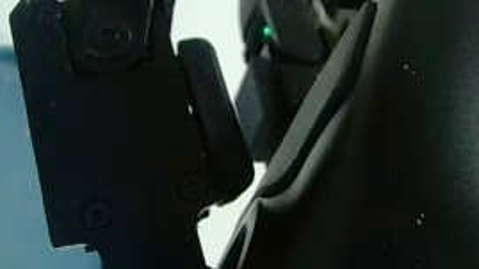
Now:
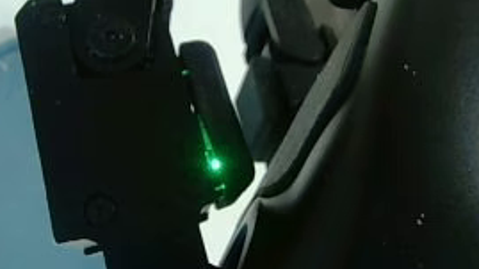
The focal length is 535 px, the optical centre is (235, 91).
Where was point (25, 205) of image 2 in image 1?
out of view
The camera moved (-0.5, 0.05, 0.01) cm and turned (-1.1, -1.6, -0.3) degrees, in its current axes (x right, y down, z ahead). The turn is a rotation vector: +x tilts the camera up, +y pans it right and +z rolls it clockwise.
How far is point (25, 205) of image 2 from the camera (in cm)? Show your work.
Match in image 1: out of view, so can't triangulate
Depth: about 25.9 cm
